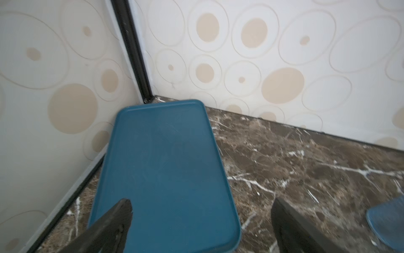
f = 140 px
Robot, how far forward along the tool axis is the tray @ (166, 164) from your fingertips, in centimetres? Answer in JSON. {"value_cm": 20.9}
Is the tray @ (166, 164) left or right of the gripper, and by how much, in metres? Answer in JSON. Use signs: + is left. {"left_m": 0.079}
